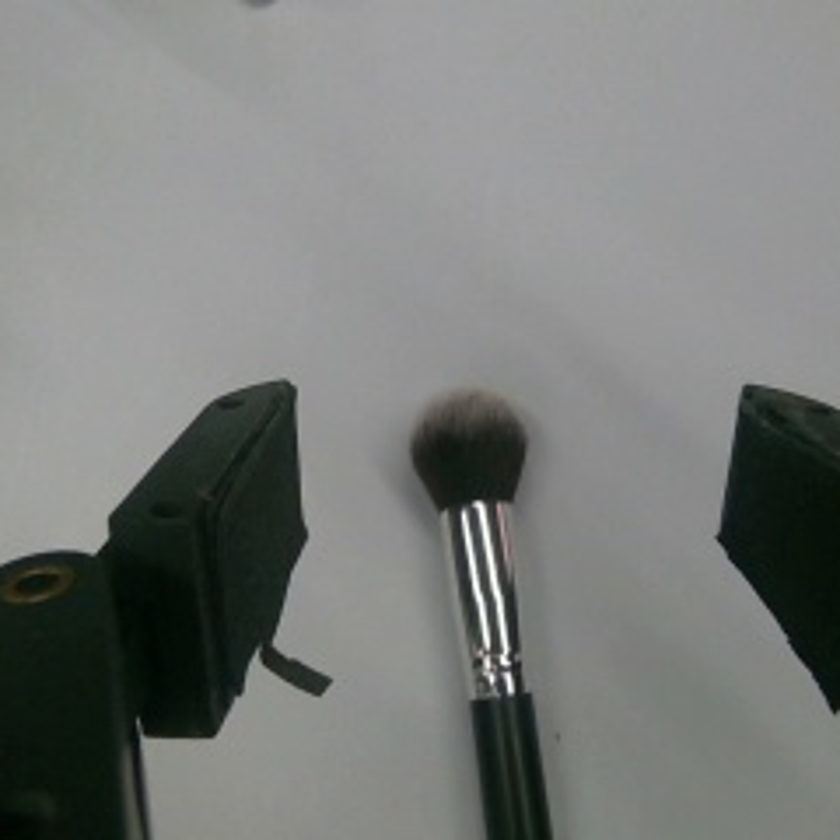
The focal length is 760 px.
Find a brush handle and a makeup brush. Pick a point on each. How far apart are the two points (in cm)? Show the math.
Brush handle: pixel (509, 750), depth: about 18.7 cm
Makeup brush: pixel (467, 446), depth: about 20.8 cm
Difference across the image: about 7.5 cm
Depth difference = 20.8 - 18.7 = 2.1 cm
Distance = sqrt(difference across the image^2 + depth difference^2) = sqrt(7.5^2 + 2.1^2) = 7.8 cm
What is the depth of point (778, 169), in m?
0.271
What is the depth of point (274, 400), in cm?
9.4
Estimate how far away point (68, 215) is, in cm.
26.5
